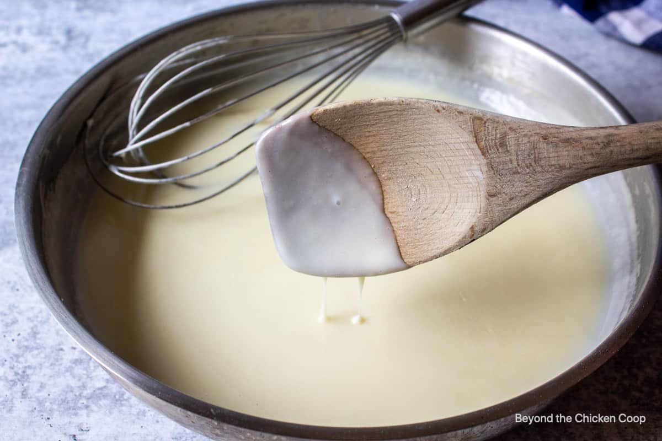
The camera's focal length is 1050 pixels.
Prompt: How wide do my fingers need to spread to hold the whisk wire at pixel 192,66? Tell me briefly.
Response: Around 62 millimeters, I'd say.

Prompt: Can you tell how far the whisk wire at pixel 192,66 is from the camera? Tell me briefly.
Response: Its depth is about 474 millimeters.

